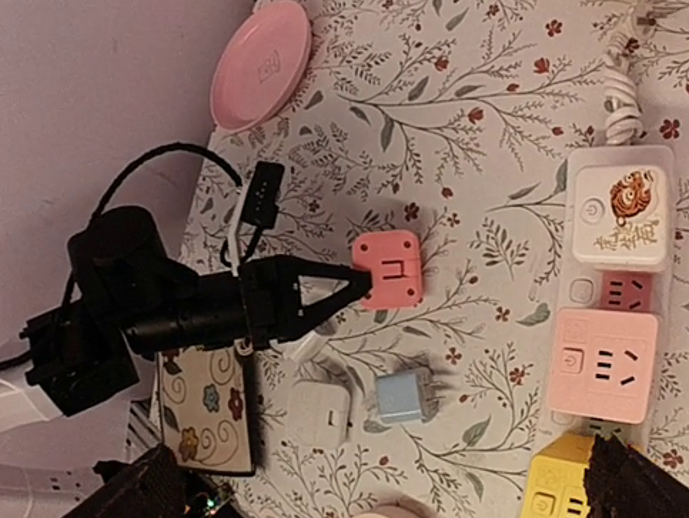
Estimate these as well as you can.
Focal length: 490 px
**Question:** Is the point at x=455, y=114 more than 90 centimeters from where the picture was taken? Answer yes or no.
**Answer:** no

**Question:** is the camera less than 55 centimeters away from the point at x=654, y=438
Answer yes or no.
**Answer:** yes

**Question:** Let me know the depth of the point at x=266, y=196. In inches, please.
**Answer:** 15.1 inches

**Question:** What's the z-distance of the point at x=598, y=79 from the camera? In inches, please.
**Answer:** 13.2 inches

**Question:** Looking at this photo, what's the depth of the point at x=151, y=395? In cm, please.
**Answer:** 75.3 centimeters

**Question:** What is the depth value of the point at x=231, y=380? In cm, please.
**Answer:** 55.9 centimeters

